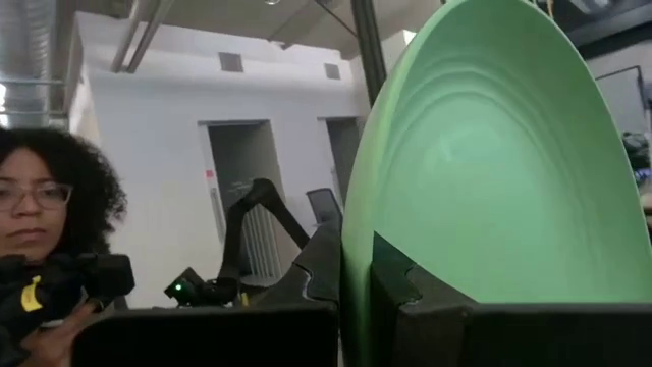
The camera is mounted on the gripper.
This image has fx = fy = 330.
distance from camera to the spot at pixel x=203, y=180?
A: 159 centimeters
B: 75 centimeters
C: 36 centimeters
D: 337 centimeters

D: 337 centimeters

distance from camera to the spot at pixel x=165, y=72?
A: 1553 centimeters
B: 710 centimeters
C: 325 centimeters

C: 325 centimeters

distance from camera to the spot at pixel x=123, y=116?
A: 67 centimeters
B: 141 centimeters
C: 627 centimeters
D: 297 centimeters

D: 297 centimeters

